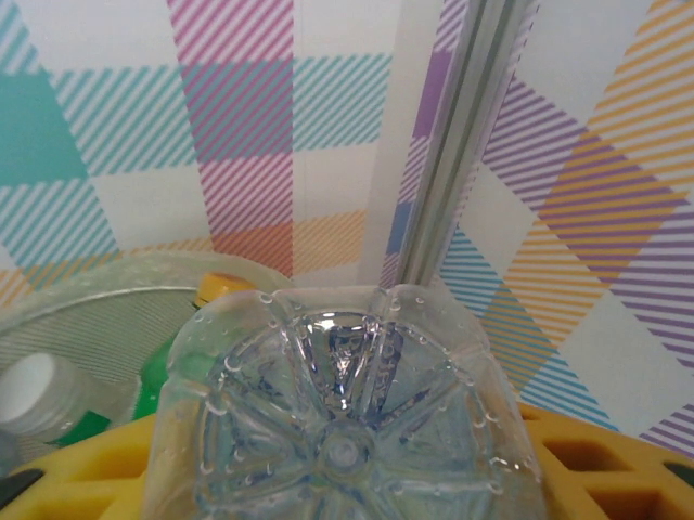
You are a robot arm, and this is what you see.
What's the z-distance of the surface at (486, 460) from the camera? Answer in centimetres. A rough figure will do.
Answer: 7
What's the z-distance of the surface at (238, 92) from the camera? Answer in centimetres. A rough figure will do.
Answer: 35
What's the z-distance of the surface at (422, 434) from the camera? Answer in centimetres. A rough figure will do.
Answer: 7
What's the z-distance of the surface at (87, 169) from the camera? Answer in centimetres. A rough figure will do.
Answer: 35
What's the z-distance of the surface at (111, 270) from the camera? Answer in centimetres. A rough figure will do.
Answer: 23
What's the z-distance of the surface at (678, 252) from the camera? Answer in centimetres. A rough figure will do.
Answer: 27
